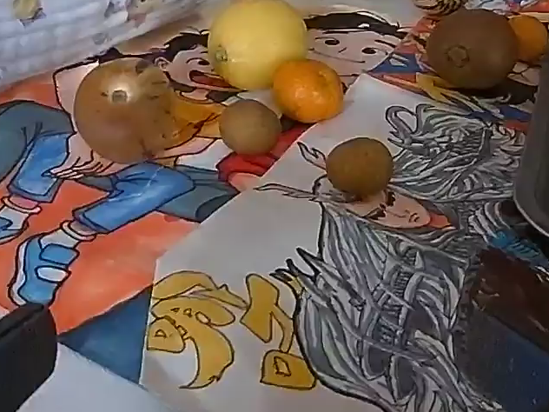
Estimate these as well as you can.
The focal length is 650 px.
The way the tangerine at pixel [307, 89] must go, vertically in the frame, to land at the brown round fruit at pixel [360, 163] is down.
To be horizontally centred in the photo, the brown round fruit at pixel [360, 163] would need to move left.
